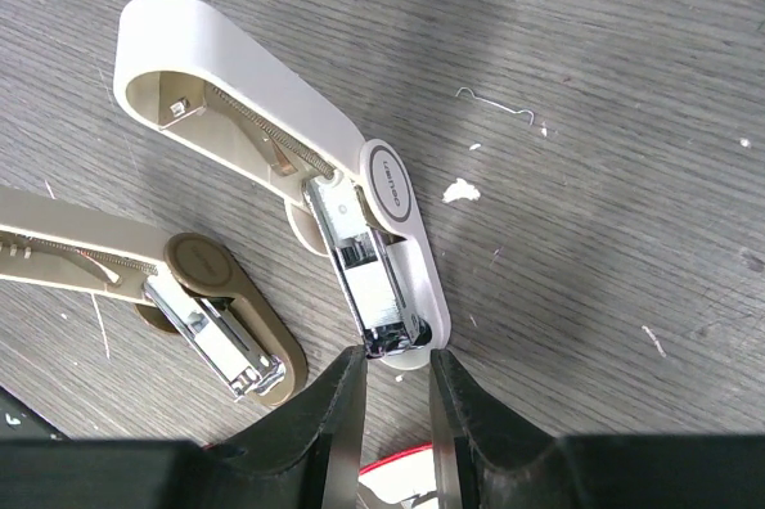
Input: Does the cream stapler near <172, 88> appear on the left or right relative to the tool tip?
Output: Left
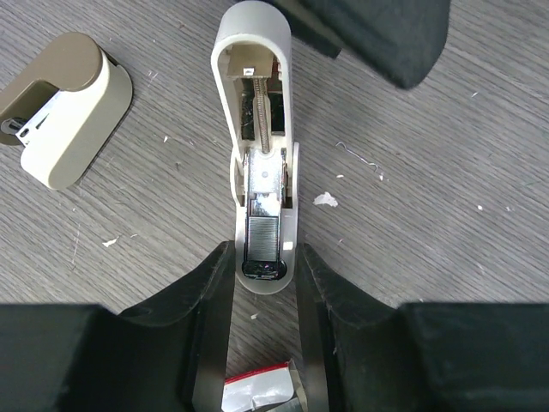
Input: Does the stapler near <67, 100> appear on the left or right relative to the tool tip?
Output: Left
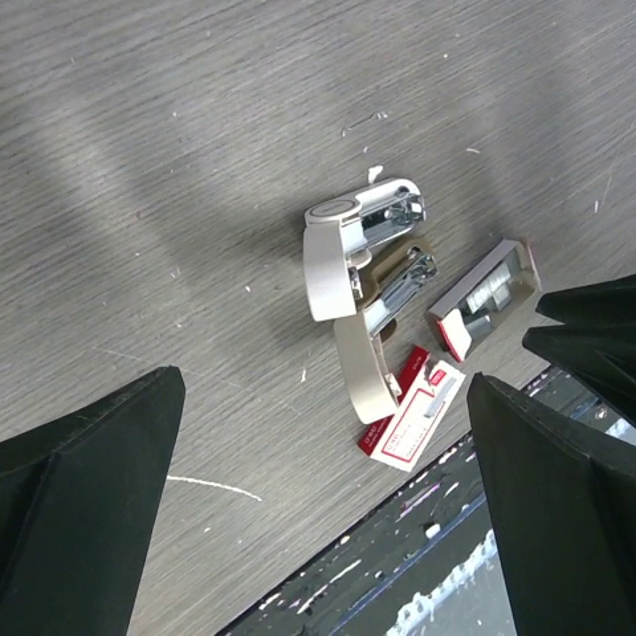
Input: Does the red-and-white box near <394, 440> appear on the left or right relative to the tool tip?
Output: Right
